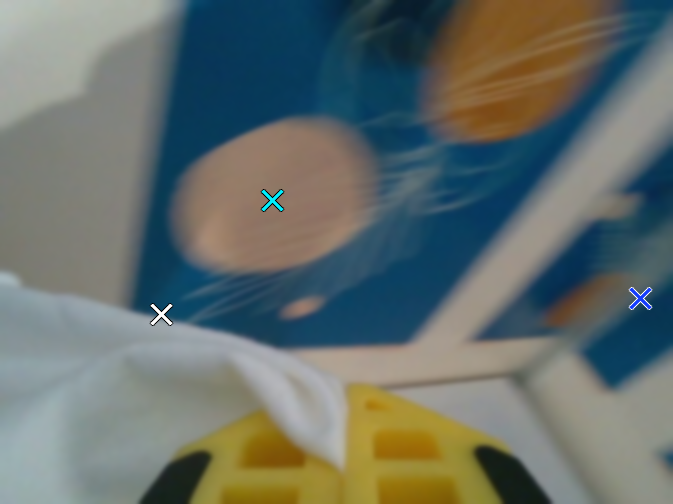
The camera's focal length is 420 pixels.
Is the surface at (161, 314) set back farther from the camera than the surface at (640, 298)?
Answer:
No
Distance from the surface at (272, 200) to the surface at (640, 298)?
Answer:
28.5 inches
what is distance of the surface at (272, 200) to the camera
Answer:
14.3 inches
